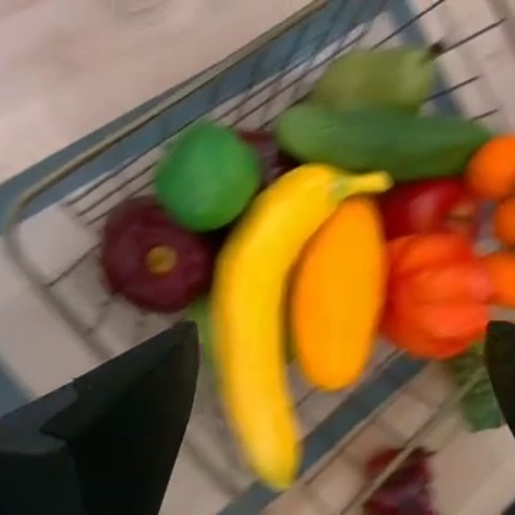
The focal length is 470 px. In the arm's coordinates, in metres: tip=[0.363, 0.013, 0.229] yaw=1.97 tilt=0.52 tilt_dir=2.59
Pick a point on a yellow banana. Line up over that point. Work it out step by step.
Yellow banana: at (259, 309)
Spot straight below the gripper: (197, 282)
Offset right in the picture: about 0.024 m
Offset up in the picture: about -0.011 m
Picture right, in the arm's axes = (cos(yaw), sin(yaw)) = (cos(1.97), sin(1.97)) = (-0.389, 0.921)
Picture up, in the arm's axes = (-sin(yaw), cos(yaw)) = (-0.921, -0.389)
Move = offset right * picture right + offset up * picture up = 0.024 * (-0.389, 0.921) + (-0.011) * (-0.921, -0.389) = (0.001, 0.026) m
Target = tip + move = (0.363, 0.013) + (0.001, 0.026) = (0.364, 0.039) m
Length of the move = sqrt(0.001^2 + 0.026^2) = 0.026 m
Lined up already (within 0.02 m)? 0.026 >= 0.02, so no
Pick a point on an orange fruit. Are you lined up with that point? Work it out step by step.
Orange fruit: at (336, 292)
Spot straight below the gripper: (197, 282)
Offset right in the picture: about 0.064 m
Offset up in the picture: about -0.004 m
Picture right, in the arm's axes = (cos(yaw), sin(yaw)) = (cos(1.97), sin(1.97)) = (-0.389, 0.921)
Picture up, in the arm's axes = (-sin(yaw), cos(yaw)) = (-0.921, -0.389)
Move = offset right * picture right + offset up * picture up = 0.064 * (-0.389, 0.921) + (-0.004) * (-0.921, -0.389) = (-0.021, 0.061) m
Target = tip + move = (0.363, 0.013) + (-0.021, 0.061) = (0.342, 0.074) m
Length of the move = sqrt((-0.021)^2 + 0.061^2) = 0.065 m
Lined up (within 0.02 m)? 0.065 >= 0.02, so no
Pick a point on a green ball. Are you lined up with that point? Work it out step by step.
Green ball: at (206, 175)
Spot straight below the gripper: (197, 282)
Offset right in the picture: about -0.005 m
Offset up in the picture: about 0.052 m
Picture right, in the arm's axes = (cos(yaw), sin(yaw)) = (cos(1.97), sin(1.97)) = (-0.389, 0.921)
Picture up, in the arm's axes = (-sin(yaw), cos(yaw)) = (-0.921, -0.389)
Move = offset right * picture right + offset up * picture up = -0.005 * (-0.389, 0.921) + 0.052 * (-0.921, -0.389) = (-0.046, -0.025) m
Target = tip + move = (0.363, 0.013) + (-0.046, -0.025) = (0.317, -0.012) m
Length of the move = sqrt((-0.046)^2 + (-0.025)^2) = 0.052 m
Lined up (within 0.02 m)? 0.052 >= 0.02, so no
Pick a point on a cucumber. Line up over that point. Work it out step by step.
Cucumber: at (388, 139)
Spot straight below the gripper: (197, 282)
Offset right in the picture: about 0.105 m
Offset up in the picture: about 0.079 m
Picture right, in the arm's axes = (cos(yaw), sin(yaw)) = (cos(1.97), sin(1.97)) = (-0.389, 0.921)
Picture up, in the arm's axes = (-sin(yaw), cos(yaw)) = (-0.921, -0.389)
Move = offset right * picture right + offset up * picture up = 0.105 * (-0.389, 0.921) + 0.079 * (-0.921, -0.389) = (-0.114, 0.066) m
Target = tip + move = (0.363, 0.013) + (-0.114, 0.066) = (0.249, 0.079) m
Length of the move = sqrt((-0.114)^2 + 0.066^2) = 0.132 m
Lined up already (within 0.02 m)? 0.132 >= 0.02, so no
